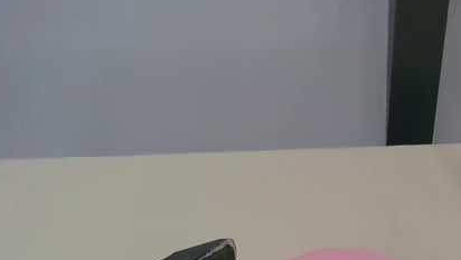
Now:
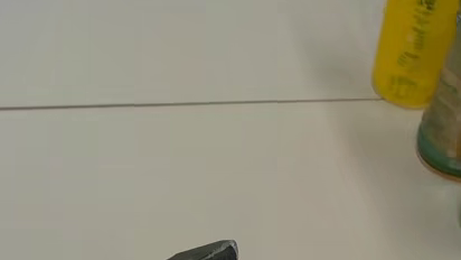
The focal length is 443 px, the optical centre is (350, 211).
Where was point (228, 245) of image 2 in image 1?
on the gripper
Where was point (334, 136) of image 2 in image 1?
out of view
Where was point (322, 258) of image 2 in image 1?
out of view
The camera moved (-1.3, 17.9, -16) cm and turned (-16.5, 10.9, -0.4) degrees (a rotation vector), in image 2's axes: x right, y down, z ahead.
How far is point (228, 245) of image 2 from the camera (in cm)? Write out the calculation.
Match in image 1: it moves with the camera, so can't triangulate
Depth by eye ≈ 9.8 cm
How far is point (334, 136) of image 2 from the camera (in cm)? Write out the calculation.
Match in image 1: out of view, so can't triangulate
Depth by eye ≈ 32.9 cm
